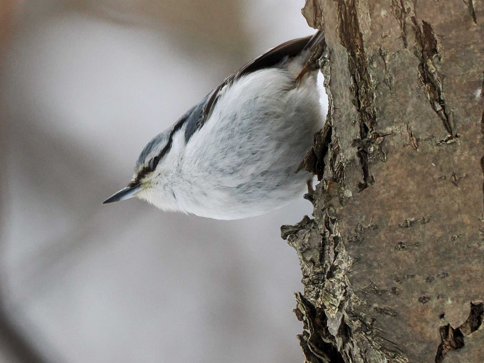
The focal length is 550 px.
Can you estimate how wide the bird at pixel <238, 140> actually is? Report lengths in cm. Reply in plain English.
The bird at pixel <238, 140> is roughly 6.0 cm across.
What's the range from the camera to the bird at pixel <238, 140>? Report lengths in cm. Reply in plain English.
From the lens, the bird at pixel <238, 140> is about 24.1 cm away.
